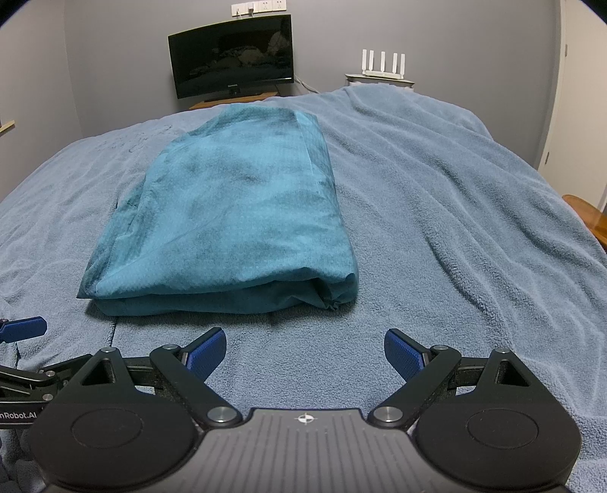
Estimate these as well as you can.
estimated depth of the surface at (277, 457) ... 0.045 m.
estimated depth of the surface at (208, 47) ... 1.352 m.
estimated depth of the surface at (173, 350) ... 0.088 m.
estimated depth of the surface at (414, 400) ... 0.061 m.
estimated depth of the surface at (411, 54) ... 1.486 m.
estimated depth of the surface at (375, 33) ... 1.397 m.
